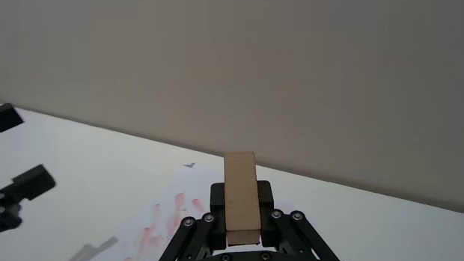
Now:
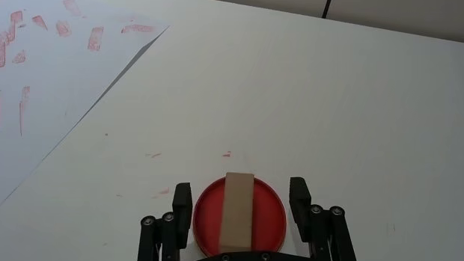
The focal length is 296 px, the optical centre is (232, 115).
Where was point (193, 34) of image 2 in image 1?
[336, 232]
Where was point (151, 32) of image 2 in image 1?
hidden
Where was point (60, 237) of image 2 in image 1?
out of view
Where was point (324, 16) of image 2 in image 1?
out of view
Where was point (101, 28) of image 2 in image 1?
hidden
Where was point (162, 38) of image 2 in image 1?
hidden
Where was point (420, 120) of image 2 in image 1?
out of view
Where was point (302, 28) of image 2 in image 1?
[453, 230]
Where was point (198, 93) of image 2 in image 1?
out of view
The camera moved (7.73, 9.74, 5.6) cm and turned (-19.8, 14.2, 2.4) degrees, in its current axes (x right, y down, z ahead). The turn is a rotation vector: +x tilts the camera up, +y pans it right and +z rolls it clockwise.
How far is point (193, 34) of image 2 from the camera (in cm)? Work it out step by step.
In image 1: (336, 232)
Lens distortion: small
Corrected for the turn = (336, 232) rotated by (19.8, -14.2, -2.4) degrees = (256, 118)
Shift in y = 118 - 34 = 84 px
Pixels from centre = 118 - 115 = 3 px
Depth = (focal length · move down - pixels from centre · move ahead) / shift = (296 · 9.74 - 3 · 5.6) / 84 = (2883.04 - 16.8) / 84 = 2866.24 / 84 = 34.1 cm
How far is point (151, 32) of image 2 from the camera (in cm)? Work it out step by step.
In image 1: hidden, so can't triangulate
Estimated depth ≈ 33.5 cm
